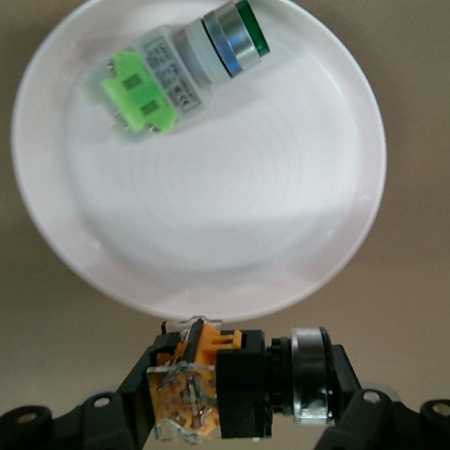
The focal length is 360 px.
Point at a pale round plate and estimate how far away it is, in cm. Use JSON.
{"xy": [224, 217], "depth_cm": 21.5}
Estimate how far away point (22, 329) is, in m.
0.250
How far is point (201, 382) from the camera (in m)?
0.124
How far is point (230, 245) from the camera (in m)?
0.223
